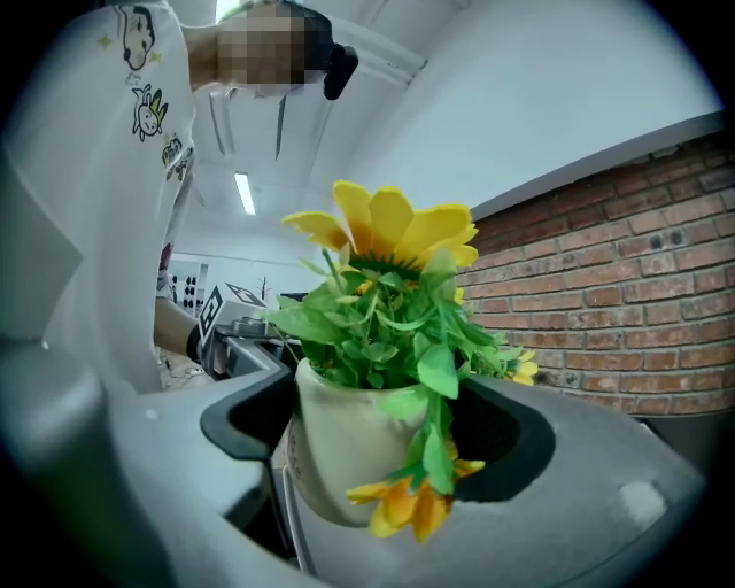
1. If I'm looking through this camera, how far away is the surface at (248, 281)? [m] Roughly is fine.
3.15 m
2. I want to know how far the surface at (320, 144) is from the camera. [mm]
1712 mm
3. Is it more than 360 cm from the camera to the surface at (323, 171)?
No
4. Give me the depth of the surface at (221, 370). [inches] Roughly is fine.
6 in
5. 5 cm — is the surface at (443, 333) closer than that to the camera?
No
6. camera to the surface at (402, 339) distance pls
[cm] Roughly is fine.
9 cm
